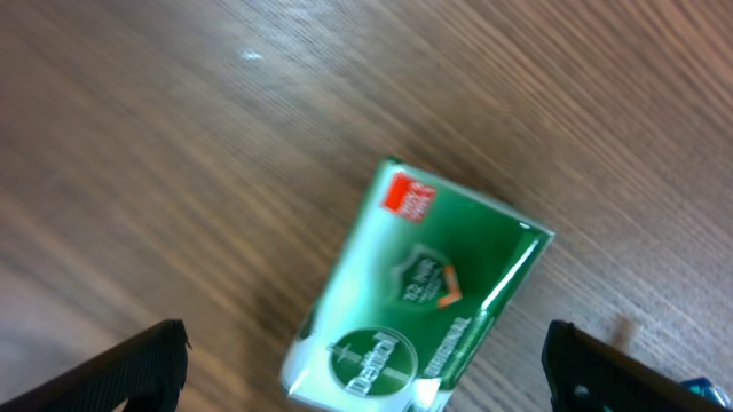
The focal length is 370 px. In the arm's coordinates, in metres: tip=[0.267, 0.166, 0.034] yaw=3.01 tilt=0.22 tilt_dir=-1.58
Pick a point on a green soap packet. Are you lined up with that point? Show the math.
Green soap packet: pixel (443, 247)
Going straight down, the gripper lands at: (365, 294)
Gap right in the picture: about 0.023 m
Gap up in the picture: about 0.016 m
Picture right, in the arm's axes = (cos(yaw), sin(yaw)) = (cos(3.01), sin(3.01)) = (-0.991, 0.131)
Picture up, in the arm's axes = (-sin(yaw), cos(yaw)) = (-0.131, -0.991)
Move = gap right * picture right + gap up * picture up = 0.023 * (-0.991, 0.131) + 0.016 * (-0.131, -0.991) = (-0.025, -0.013) m
New position = tip + move = (0.267, 0.166) + (-0.025, -0.013) = (0.242, 0.153) m
Length of the move = sqrt((-0.025)^2 + (-0.013)^2) = 0.028 m
Lined up (within 0.02 m)? 0.028 >= 0.02, so no
